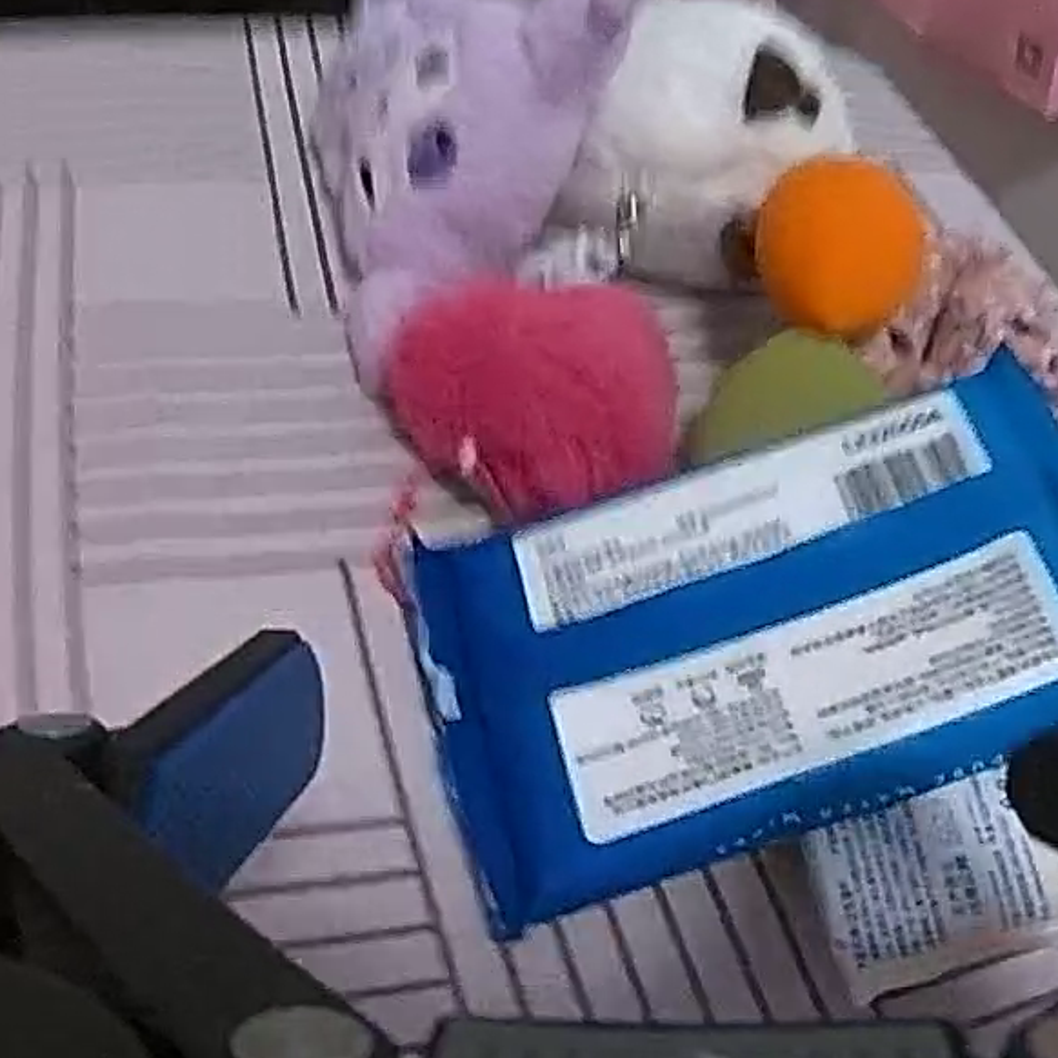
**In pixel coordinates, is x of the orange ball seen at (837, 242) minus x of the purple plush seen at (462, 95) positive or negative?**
Positive

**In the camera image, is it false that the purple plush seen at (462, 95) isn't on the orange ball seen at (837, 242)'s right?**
No

